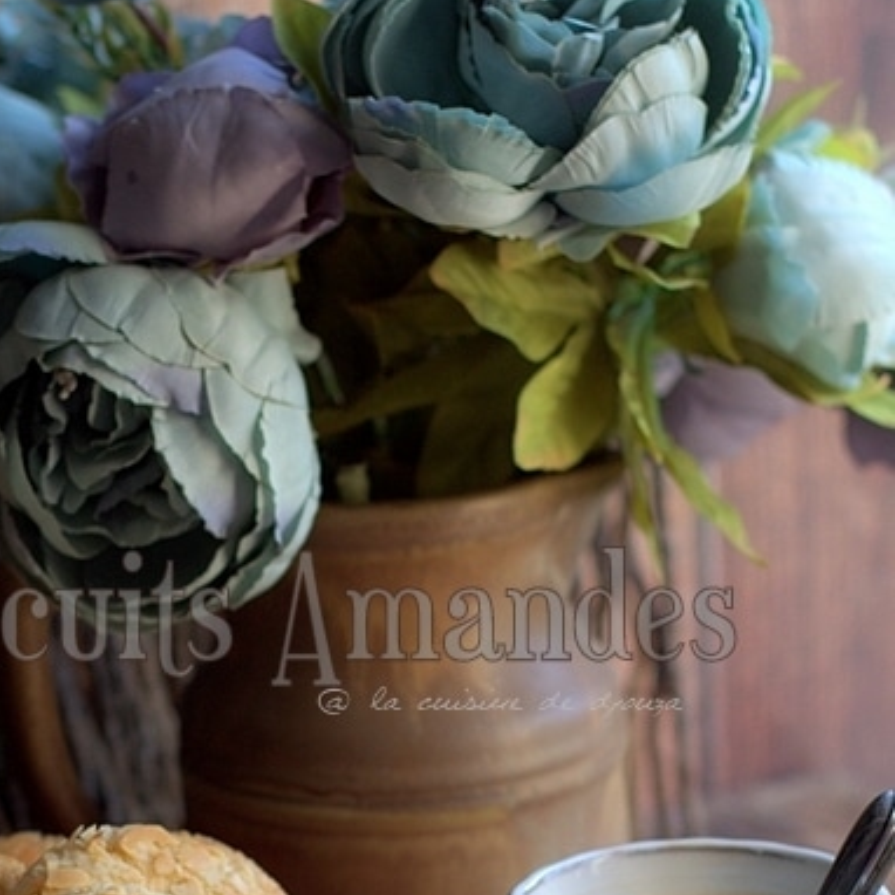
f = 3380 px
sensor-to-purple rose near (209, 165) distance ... 89.2 centimetres
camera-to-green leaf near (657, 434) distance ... 95.5 centimetres
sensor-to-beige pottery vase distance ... 97.3 centimetres
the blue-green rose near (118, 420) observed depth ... 90.2 centimetres
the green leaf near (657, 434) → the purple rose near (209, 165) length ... 15.5 centimetres
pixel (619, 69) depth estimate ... 87.6 centimetres
